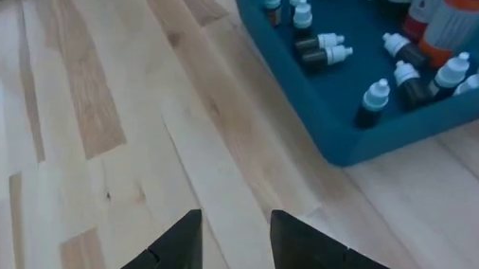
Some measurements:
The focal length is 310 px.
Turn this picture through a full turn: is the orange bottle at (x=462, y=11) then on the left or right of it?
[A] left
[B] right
B
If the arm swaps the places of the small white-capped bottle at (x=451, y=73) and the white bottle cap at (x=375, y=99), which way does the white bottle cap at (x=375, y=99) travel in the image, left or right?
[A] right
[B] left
A
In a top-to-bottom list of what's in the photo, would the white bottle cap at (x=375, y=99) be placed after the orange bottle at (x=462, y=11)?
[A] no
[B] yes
B
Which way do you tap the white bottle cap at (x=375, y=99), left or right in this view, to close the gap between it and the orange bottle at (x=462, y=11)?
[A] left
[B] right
B
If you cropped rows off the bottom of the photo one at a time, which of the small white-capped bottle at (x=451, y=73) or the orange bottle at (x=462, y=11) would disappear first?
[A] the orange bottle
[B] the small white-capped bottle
B
